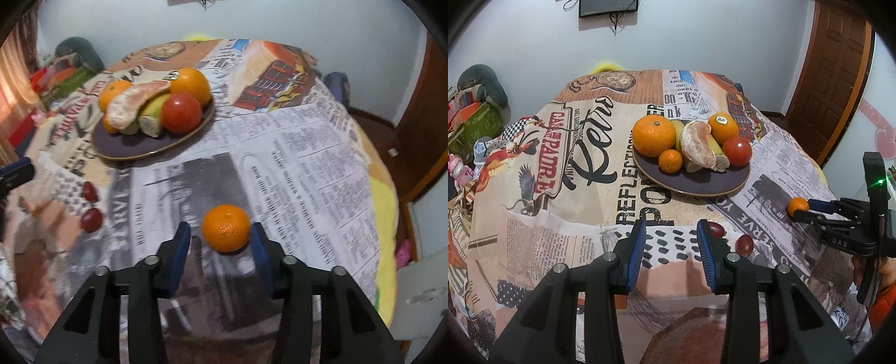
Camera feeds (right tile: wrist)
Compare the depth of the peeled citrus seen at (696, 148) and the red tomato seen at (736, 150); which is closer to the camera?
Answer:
The peeled citrus
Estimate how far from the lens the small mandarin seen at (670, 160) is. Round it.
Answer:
0.23 m
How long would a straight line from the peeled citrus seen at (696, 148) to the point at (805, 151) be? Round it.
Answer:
2.15 m
